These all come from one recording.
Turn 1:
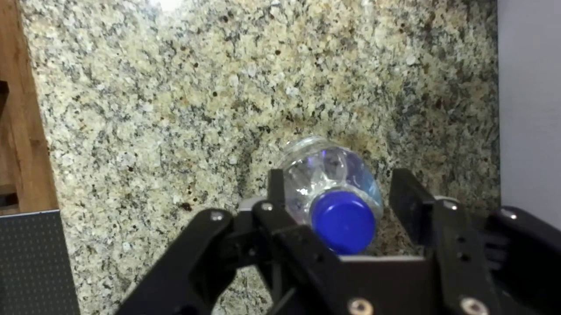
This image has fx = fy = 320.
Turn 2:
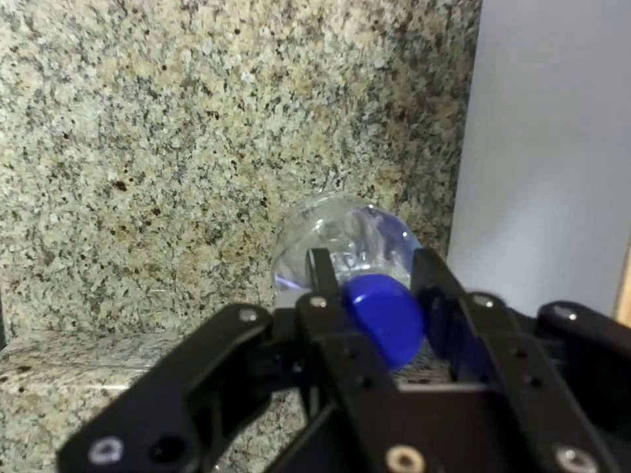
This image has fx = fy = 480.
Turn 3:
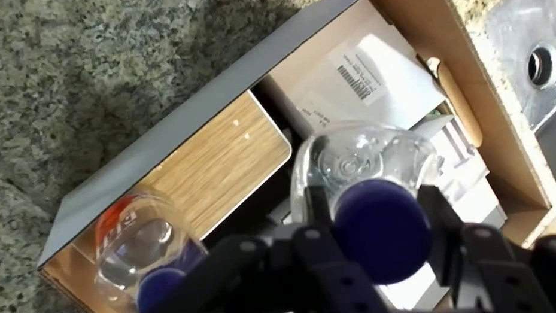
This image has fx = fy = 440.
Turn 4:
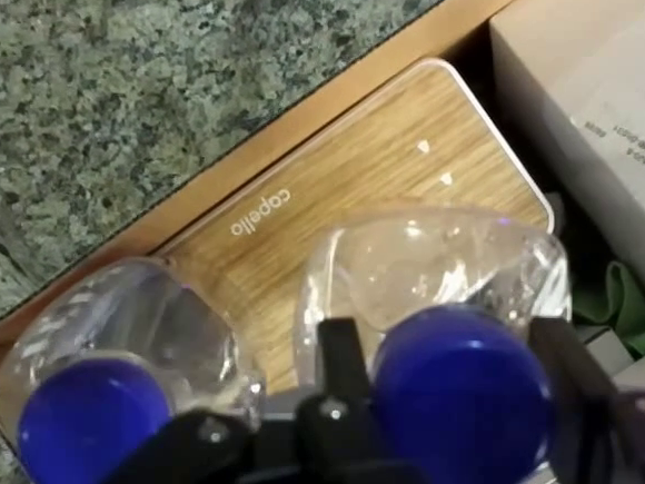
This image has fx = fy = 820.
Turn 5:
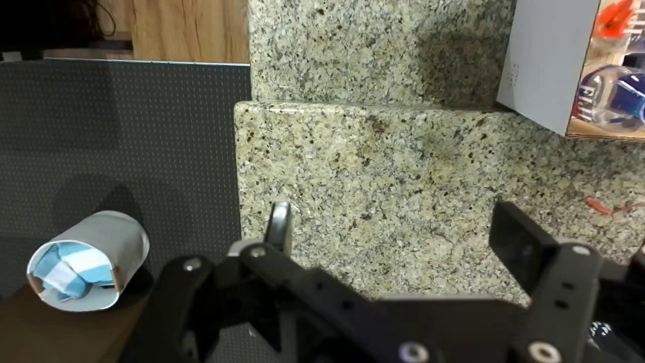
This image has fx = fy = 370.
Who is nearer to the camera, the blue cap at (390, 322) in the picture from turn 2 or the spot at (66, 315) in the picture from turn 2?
The blue cap at (390, 322) in the picture from turn 2
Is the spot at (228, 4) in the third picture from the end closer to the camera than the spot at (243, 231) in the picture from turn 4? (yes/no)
No
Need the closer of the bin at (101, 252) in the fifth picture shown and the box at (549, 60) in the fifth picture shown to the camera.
The box
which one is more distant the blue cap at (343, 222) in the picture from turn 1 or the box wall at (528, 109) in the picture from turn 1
The box wall
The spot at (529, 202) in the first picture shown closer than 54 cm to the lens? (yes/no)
Yes
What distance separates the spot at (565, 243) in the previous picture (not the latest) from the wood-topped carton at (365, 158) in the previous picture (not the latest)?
12.1 cm
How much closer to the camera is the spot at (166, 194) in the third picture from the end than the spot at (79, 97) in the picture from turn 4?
10.6 cm
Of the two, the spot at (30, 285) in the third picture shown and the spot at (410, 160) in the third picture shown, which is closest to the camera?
The spot at (410, 160) in the third picture shown
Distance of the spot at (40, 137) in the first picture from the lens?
113.3 cm
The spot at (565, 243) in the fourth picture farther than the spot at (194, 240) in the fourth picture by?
6.1 cm
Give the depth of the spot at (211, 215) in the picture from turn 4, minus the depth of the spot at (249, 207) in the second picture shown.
-13.0 cm
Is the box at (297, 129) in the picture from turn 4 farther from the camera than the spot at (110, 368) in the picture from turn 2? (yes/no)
No
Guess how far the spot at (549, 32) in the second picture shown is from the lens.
31.6 cm
